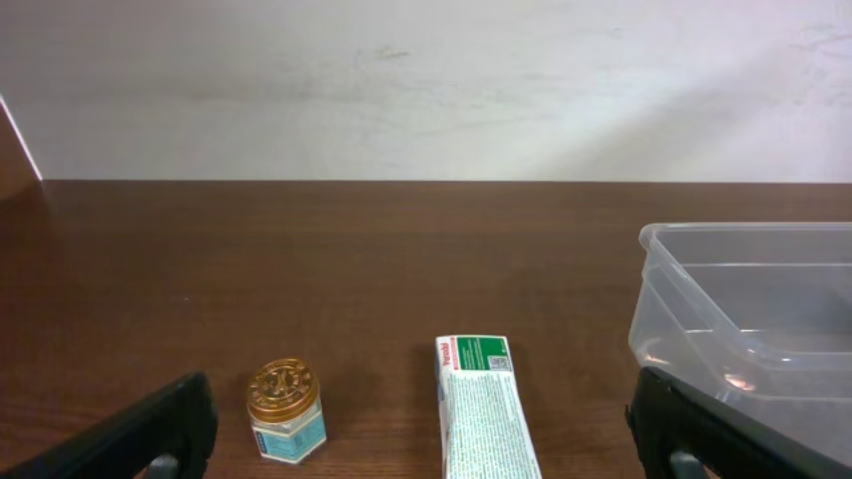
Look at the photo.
(1) In the camera's frame, with x right, y down, z forward, what is the (x, y, z) position of the small jar in cm?
Solution: [-7.7, 9.1, 23.5]
